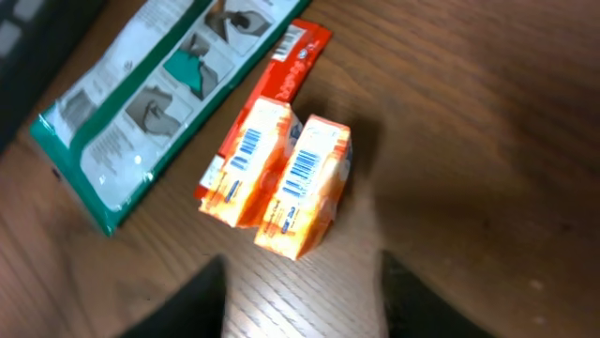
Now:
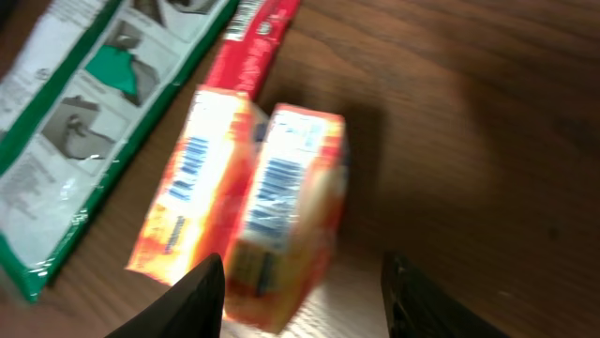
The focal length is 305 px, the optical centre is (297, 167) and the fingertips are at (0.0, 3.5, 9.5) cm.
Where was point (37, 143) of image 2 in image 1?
[122, 118]
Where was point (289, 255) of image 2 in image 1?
[306, 211]
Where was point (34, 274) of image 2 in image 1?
[111, 214]
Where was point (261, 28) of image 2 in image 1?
[299, 53]
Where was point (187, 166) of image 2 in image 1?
[244, 147]
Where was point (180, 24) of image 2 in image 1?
[238, 42]
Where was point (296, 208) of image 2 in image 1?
[314, 182]
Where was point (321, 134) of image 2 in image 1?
[335, 137]
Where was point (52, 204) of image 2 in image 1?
[129, 164]
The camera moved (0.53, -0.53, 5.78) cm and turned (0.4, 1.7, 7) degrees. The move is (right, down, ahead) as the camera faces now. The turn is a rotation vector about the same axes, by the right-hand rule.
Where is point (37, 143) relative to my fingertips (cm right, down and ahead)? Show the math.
Same point in image 1: (122, 118)
Lens distortion: small
Without the rotation = (122, 118) rotated by (-0.4, -1.7, -7) degrees = (105, 142)
Shift in x = 105 - 37 = 68 px
Pixels from centre = 105 - 297 = -192 px
Depth = (focal length * move right - pixels from centre * move ahead) / shift = (305 * 0.53 - (-192) * 5.78) / 68 = (161.65 - (-1109.76)) / 68 = 1271.41 / 68 = 18.7 cm
Right of the camera ≈ -16.1 cm
Down from the camera ≈ -1.5 cm
From the fingertips = (right, down, depth) - fingertips = (-16.1, -1.5, 18.7) - (0.0, 3.5, 9.5) = (-16.1, -5.0, 9.2) cm
Between the fingers? no
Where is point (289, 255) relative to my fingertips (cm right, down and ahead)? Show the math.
Same point in image 1: (306, 211)
Lens distortion: small
Without the rotation = (306, 211) rotated by (-0.4, -1.7, -7) degrees = (302, 212)
Shift in y = 212 - 255 = -43 px
Pixels from centre = 212 - 167 = 45 px
Depth = (focal length * move down - pixels from centre * move ahead) / shift = (305 * (-0.53) - 45 * 5.78) / (-43) = (-161.65 - 260.1) / (-43) = -421.75 / (-43) = 9.8 cm
Right of the camera = (x - centre x) * depth / focal length = (289 - 297) * 9.8 / 305 = -0.3 cm
Down from the camera = (y - centre y) * depth / focal length = (255 - 167) * 9.8 / 305 = 2.8 cm
From the fingertips = (right, down, depth) - fingertips = (-0.3, 2.8, 9.8) - (0.0, 3.5, 9.5) = (-0.3, -0.7, 0.3) cm
Between the fingers? maybe
